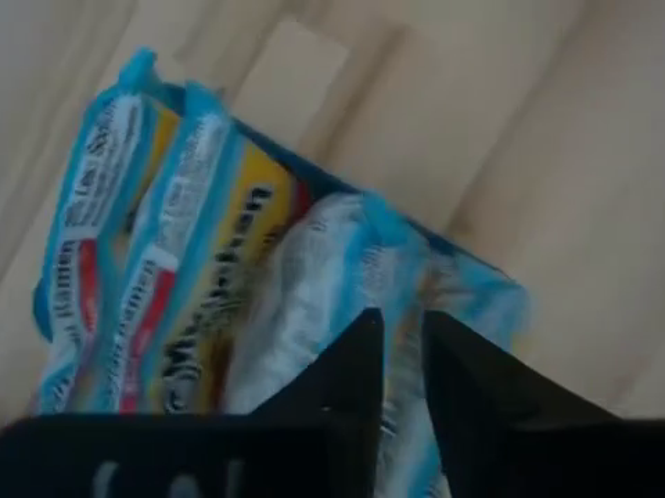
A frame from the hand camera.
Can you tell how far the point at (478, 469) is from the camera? Roughly 67 mm
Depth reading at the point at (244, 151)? Roughly 145 mm
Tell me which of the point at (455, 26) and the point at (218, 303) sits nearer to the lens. The point at (218, 303)
